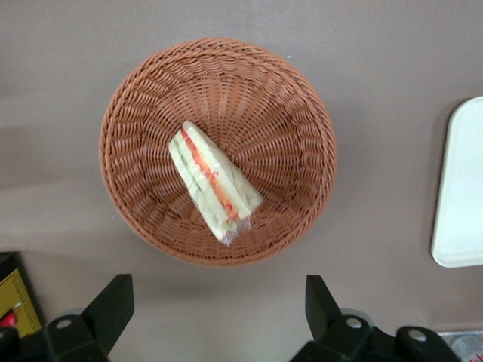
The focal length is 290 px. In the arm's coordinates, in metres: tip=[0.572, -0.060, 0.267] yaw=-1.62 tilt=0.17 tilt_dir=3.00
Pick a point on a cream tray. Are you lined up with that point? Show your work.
Cream tray: pixel (460, 188)
Where the gripper would land: (233, 182)
Error right in the picture ≈ 0.329 m
Error up in the picture ≈ -0.046 m
Picture right, in the arm's axes = (cos(yaw), sin(yaw)) = (cos(-1.62), sin(-1.62)) = (-0.049, -0.999)
Picture up, in the arm's axes = (-sin(yaw), cos(yaw)) = (0.999, -0.049)
Move = error right * picture right + error up * picture up = 0.329 * (-0.049, -0.999) + (-0.046) * (0.999, -0.049) = (-0.062, -0.326) m
Target = tip + move = (0.572, -0.060) + (-0.062, -0.326) = (0.510, -0.386) m
Distance to move = sqrt((-0.062)^2 + (-0.326)^2) = 0.332 m
Lined up (within 0.02 m)? 0.332 >= 0.02, so no
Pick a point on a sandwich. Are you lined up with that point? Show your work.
Sandwich: pixel (215, 183)
Where the gripper would land: (233, 182)
Error right in the picture ≈ -0.021 m
Error up in the picture ≈ -0.002 m
Picture right, in the arm's axes = (cos(yaw), sin(yaw)) = (cos(-1.62), sin(-1.62)) = (-0.049, -0.999)
Picture up, in the arm's axes = (-sin(yaw), cos(yaw)) = (0.999, -0.049)
Move = error right * picture right + error up * picture up = -0.021 * (-0.049, -0.999) + (-0.002) * (0.999, -0.049) = (-0.001, 0.021) m
Target = tip + move = (0.572, -0.060) + (-0.001, 0.021) = (0.571, -0.039) m
Distance to move = sqrt((-0.001)^2 + 0.021^2) = 0.021 m
Lined up (within 0.02 m)? 0.021 >= 0.02, so no
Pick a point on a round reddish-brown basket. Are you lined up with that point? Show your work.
Round reddish-brown basket: pixel (302, 151)
Where the gripper would land: (233, 182)
Error right in the picture ≈ 0.088 m
Error up in the picture ≈ 0.015 m
Picture right, in the arm's axes = (cos(yaw), sin(yaw)) = (cos(-1.62), sin(-1.62)) = (-0.049, -0.999)
Picture up, in the arm's axes = (-sin(yaw), cos(yaw)) = (0.999, -0.049)
Move = error right * picture right + error up * picture up = 0.088 * (-0.049, -0.999) + 0.015 * (0.999, -0.049) = (0.011, -0.089) m
Target = tip + move = (0.572, -0.060) + (0.011, -0.089) = (0.583, -0.149) m
Distance to move = sqrt(0.011^2 + (-0.089)^2) = 0.090 m
Lined up (within 0.02 m)? 0.090 >= 0.02, so no
